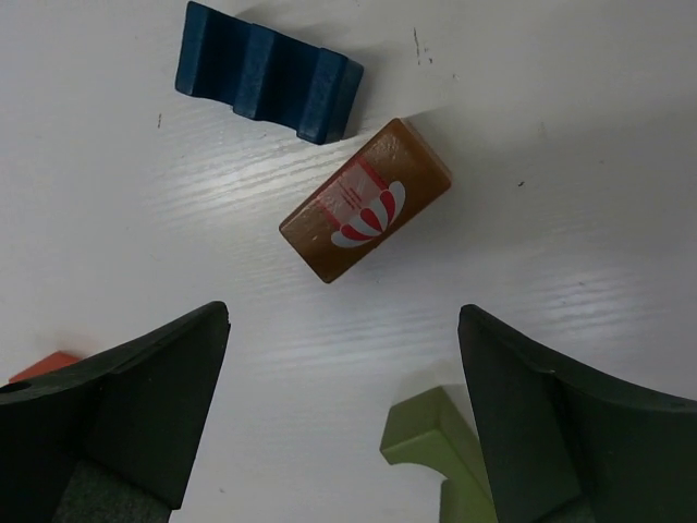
Q: Tell me the width of the brown block at (395, 174) in the real world.
[A] 14mm
[B] 132mm
[C] 29mm
[D] 62mm
A: [C] 29mm
Q: real length of the brown block at (395, 174)?
[A] 61mm
[B] 113mm
A: [A] 61mm
Q: For this image, determine the depth of the brown block at (395, 174).
[A] 438mm
[B] 85mm
[C] 147mm
[D] 253mm
A: [C] 147mm
Q: how far away is the small blue wood block at (277, 78) from the camera in this shot
[A] 151mm
[B] 640mm
[C] 311mm
A: [A] 151mm
